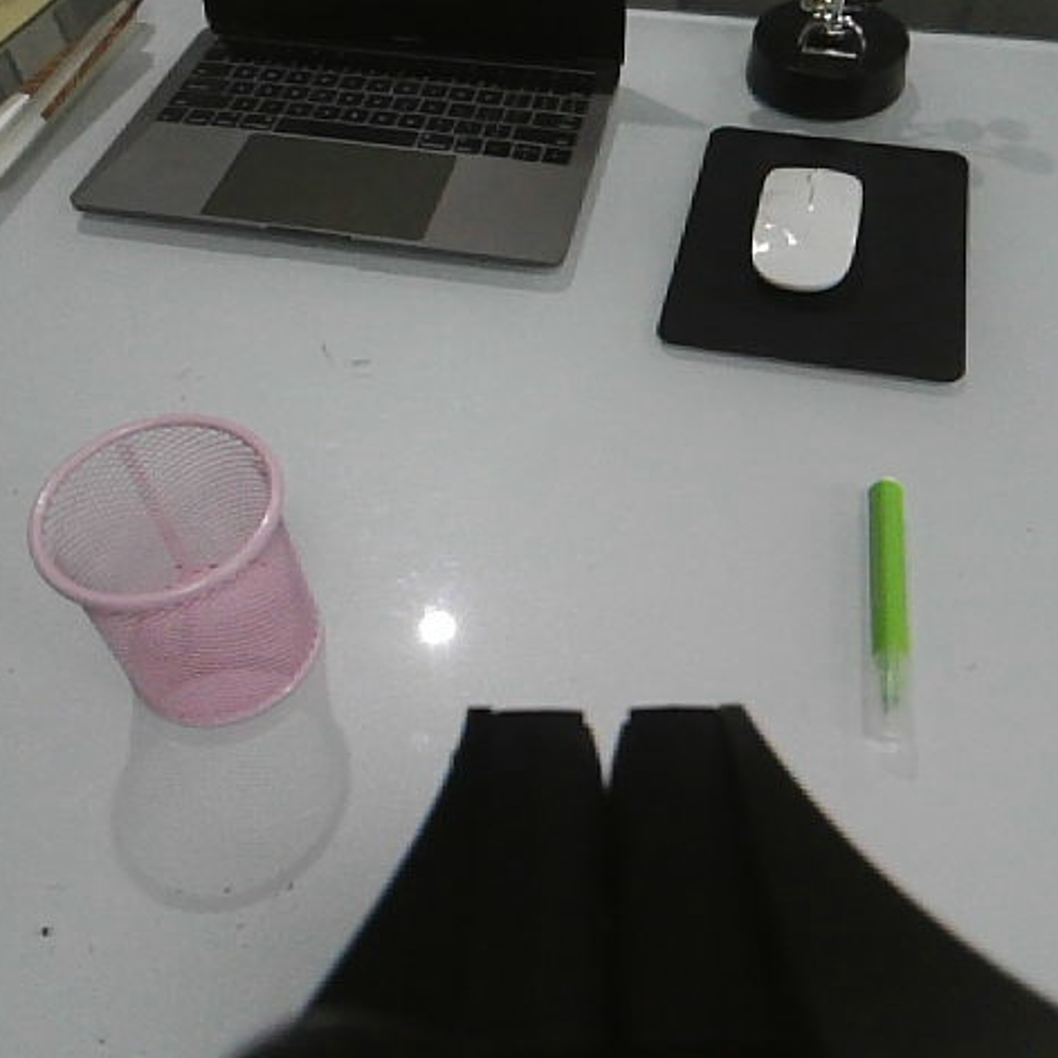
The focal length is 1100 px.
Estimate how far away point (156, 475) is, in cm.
44.7
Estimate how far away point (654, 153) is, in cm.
70.9
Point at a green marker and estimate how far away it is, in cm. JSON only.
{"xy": [888, 495], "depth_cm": 51.5}
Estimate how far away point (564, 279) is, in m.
0.635
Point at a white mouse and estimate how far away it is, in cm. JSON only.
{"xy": [807, 216], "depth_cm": 62.8}
